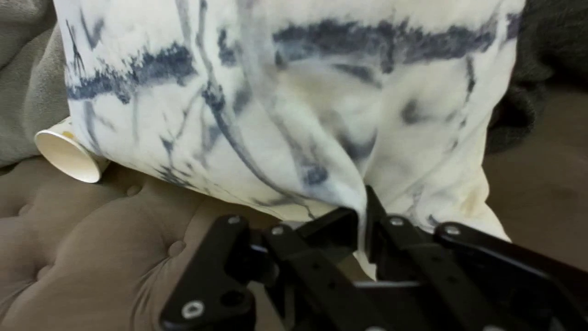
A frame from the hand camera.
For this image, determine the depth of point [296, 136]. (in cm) I'd say 14 cm.
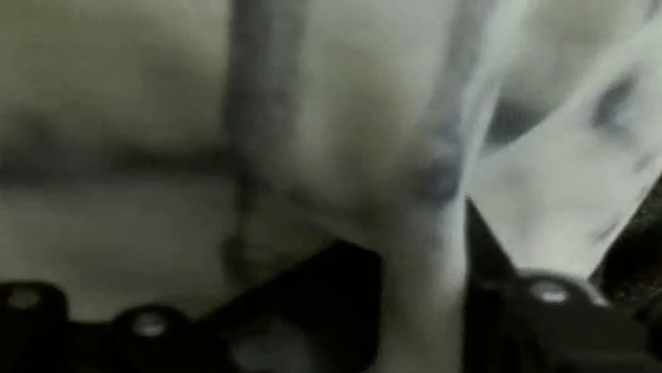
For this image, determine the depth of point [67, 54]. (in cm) I'd say 12 cm.
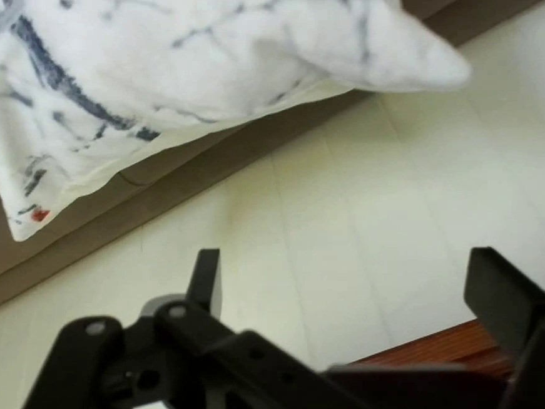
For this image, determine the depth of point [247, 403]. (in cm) I'd say 8 cm.
